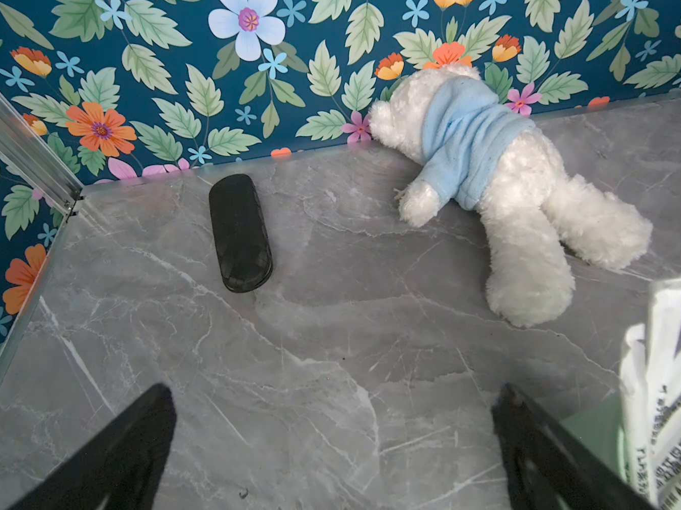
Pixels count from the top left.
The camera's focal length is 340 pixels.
Where does the light-blue sweater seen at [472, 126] sit laterally compared with the fingertips?
(A) left 5.5 inches
(B) right 5.5 inches
Answer: B
Does reaching the teddy bear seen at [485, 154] mean moving the hand left or right?
(A) right
(B) left
Answer: A
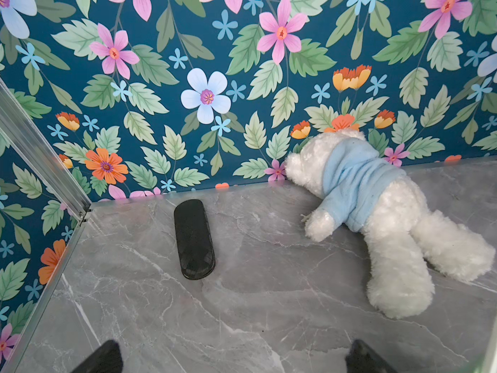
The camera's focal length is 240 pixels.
Where does the light-blue sweater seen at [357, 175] sit laterally compared with the fingertips?
(A) left 7.1 inches
(B) right 7.1 inches
Answer: B
Does reaching the teddy bear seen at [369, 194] mean moving the hand left or right?
(A) right
(B) left
Answer: A
